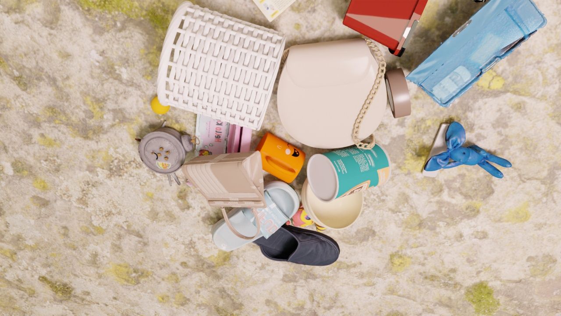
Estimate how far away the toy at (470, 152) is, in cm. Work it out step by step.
Edge pixels: (445, 133), (502, 177)
Physical size ~ 15.2 cm
Size in the image = sqrt((502 - 445)**2 + (177 - 133)**2) = 72 px
Focal length ~ 400 px
Distance = focal length * physical size / size in the image = 400 * 15.2 / 72 = 84.4 cm
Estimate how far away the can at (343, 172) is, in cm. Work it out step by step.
Edge pixels: (307, 181), (390, 163)
Physical size ~ 17.6 cm
Size in the image = sqrt((390 - 307)**2 + (181 - 163)**2) = 85 px
Distance = focal length * physical size / size in the image = 400 * 17.6 / 85 = 82.8 cm
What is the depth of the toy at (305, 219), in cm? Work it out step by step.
Edge pixels: (300, 205), (325, 230)
Physical size ~ 8.7 cm
Size in the image = sqrt((325 - 300)**2 + (230 - 205)**2) = 35 px
Distance = focal length * physical size / size in the image = 400 * 8.7 / 35 = 99.4 cm
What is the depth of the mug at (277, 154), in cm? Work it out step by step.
Edge pixels: (257, 146), (300, 170)
Physical size ~ 10.7 cm
Size in the image = sqrt((300 - 257)**2 + (170 - 146)**2) = 49 px
Distance = focal length * physical size / size in the image = 400 * 10.7 / 49 = 87.3 cm
